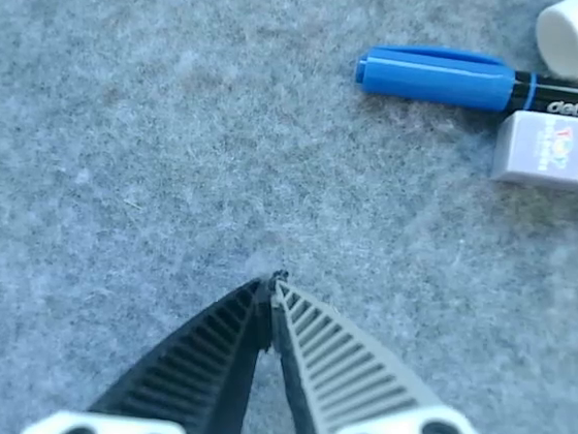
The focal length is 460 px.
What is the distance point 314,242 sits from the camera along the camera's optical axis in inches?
5.44

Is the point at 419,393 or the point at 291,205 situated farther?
the point at 291,205

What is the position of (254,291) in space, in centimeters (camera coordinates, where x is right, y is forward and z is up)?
(-0.9, 12.7, -2.0)

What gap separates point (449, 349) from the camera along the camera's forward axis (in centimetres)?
13.0

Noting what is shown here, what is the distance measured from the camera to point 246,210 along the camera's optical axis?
14.2cm

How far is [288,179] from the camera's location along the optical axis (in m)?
0.141

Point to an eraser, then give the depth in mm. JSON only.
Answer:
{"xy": [558, 148], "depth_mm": 116}

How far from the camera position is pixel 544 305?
12.7cm

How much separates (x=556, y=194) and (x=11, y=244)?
6.58 inches

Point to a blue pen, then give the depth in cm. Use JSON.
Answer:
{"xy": [439, 74], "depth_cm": 12.7}

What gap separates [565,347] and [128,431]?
112mm

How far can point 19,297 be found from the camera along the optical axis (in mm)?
152

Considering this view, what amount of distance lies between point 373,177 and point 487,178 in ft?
0.103

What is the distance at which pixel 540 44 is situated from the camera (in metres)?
0.130

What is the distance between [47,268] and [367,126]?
111mm

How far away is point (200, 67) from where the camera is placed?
0.148 meters

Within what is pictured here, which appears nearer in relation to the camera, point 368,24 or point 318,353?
point 318,353

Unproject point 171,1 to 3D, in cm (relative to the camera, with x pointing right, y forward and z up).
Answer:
(-3.8, 15.2, 7.0)

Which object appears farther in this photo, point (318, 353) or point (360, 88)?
point (360, 88)
